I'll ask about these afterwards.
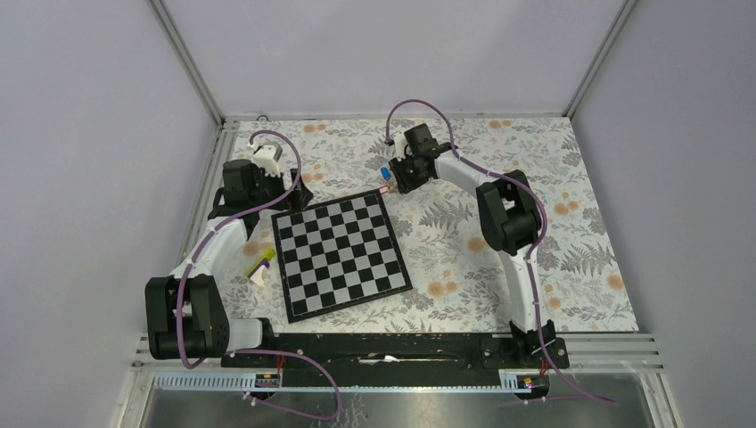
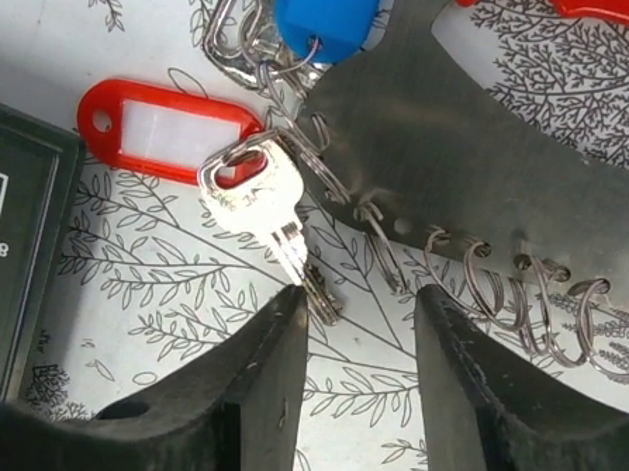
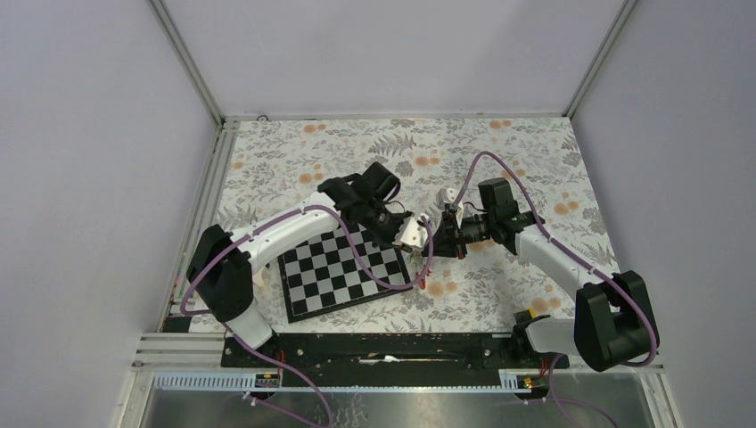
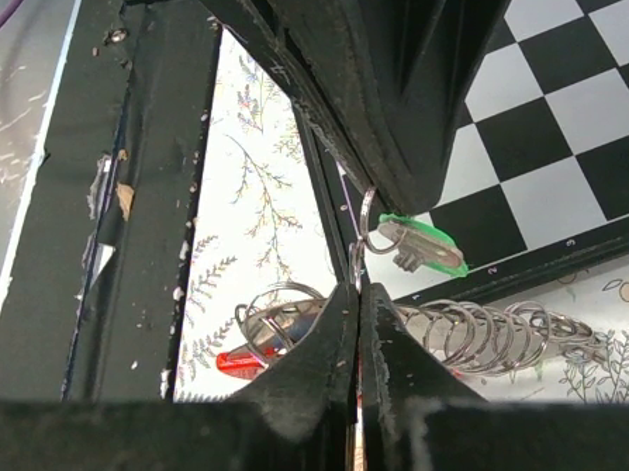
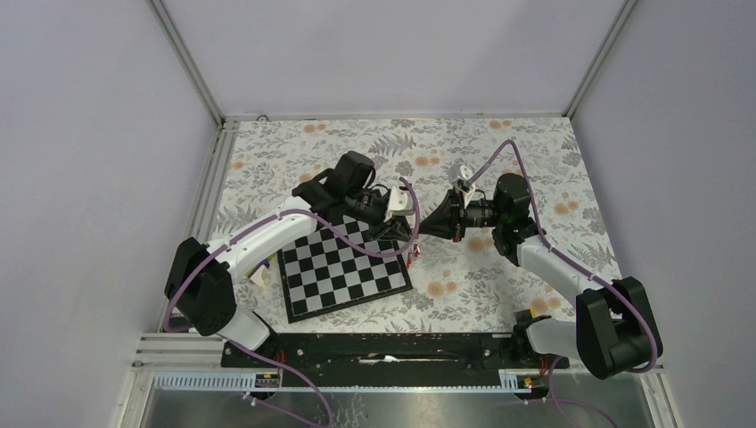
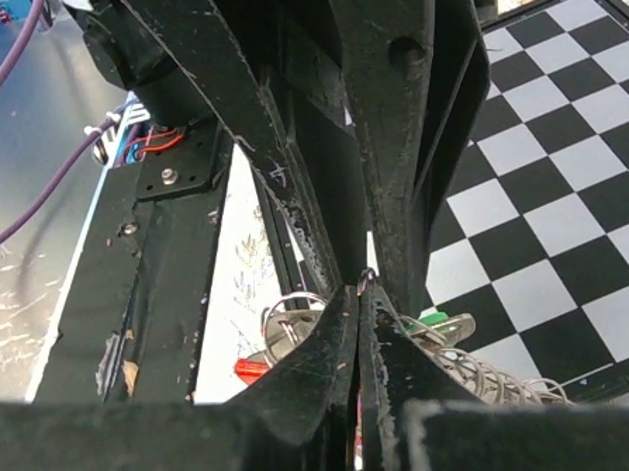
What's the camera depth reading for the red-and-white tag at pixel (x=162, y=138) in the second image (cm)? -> Around 15.5cm
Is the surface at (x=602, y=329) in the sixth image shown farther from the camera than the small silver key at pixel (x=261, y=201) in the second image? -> Yes
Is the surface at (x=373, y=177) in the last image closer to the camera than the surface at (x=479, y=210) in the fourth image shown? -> Yes
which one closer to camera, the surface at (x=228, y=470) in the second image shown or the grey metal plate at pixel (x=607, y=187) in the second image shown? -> The surface at (x=228, y=470) in the second image shown
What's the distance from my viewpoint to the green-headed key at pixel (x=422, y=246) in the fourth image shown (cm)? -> Around 15.7cm
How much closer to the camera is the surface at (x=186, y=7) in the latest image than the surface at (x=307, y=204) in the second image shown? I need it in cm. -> 3.0cm
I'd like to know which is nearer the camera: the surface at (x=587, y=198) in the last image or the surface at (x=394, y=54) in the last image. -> The surface at (x=394, y=54) in the last image
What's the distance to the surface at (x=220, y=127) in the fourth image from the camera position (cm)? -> Around 37.7cm
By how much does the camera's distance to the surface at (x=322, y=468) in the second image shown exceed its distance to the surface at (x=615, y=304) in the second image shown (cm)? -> Around 3.0cm
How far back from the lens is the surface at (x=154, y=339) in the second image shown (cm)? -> Around 17.4cm
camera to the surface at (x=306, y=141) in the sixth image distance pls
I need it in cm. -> Around 14.9cm
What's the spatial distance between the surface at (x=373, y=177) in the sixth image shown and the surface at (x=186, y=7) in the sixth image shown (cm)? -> Around 5.5cm
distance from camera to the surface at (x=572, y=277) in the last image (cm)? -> Around 33.4cm
